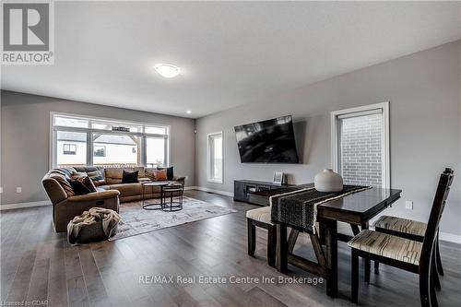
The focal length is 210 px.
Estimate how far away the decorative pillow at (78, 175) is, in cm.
463.7
